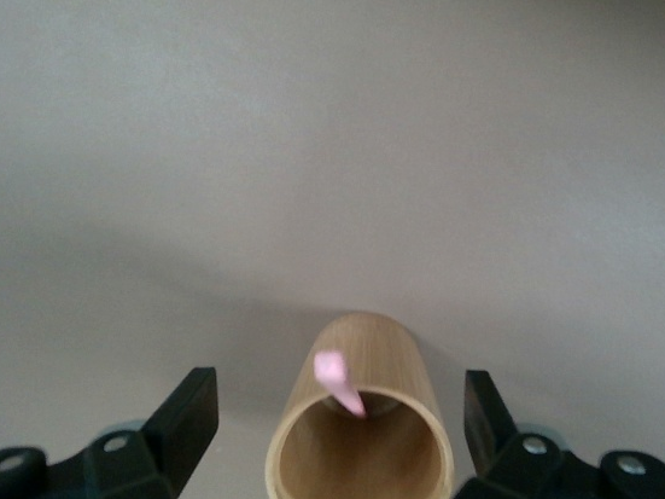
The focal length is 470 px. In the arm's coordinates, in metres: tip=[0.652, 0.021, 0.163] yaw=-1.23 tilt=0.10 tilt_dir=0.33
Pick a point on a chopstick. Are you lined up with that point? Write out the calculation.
Chopstick: at (338, 382)
Spot straight below the gripper: (358, 297)
Offset right in the picture ~ -0.006 m
Offset up in the picture ~ -0.016 m
Picture right, in the arm's axes = (cos(yaw), sin(yaw)) = (cos(-1.23), sin(-1.23)) = (0.334, -0.942)
Picture up, in the arm's axes = (-sin(yaw), cos(yaw)) = (0.942, 0.334)
Move = offset right * picture right + offset up * picture up = -0.006 * (0.334, -0.942) + (-0.016) * (0.942, 0.334) = (-0.017, 0.000) m
Target = tip + move = (0.652, 0.021) + (-0.017, 0.000) = (0.635, 0.021) m
Distance to move = sqrt((-0.017)**2 + 0.000**2) = 0.017 m
Lined up (within 0.02 m)? 0.017 < 0.02, so yes
